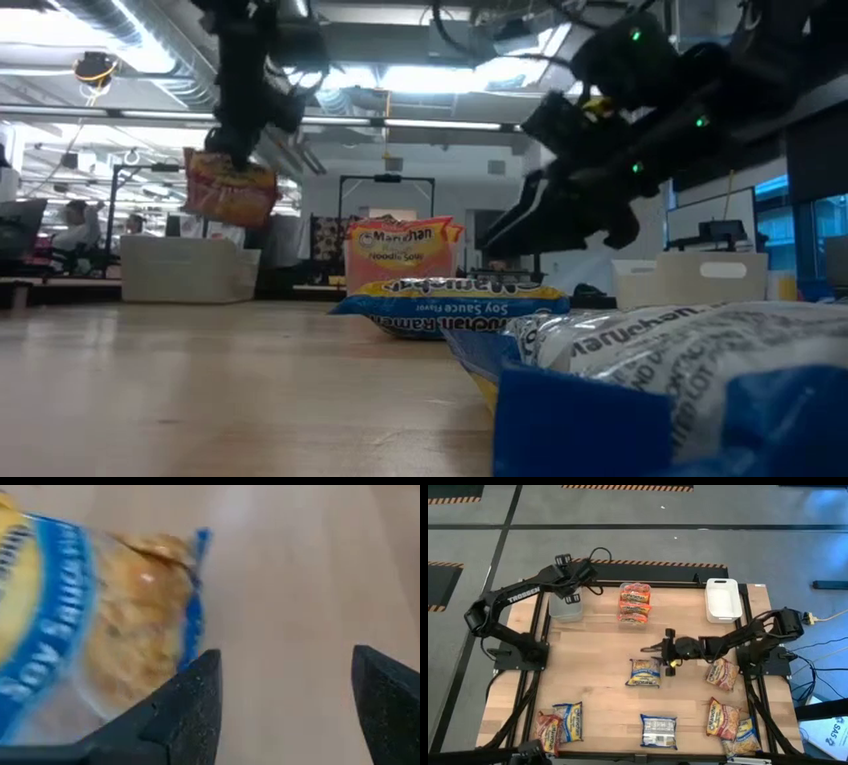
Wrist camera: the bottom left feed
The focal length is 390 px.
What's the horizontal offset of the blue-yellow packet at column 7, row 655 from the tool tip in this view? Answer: Left: 3.4 inches
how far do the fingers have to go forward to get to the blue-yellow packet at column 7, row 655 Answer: 0.5 inches
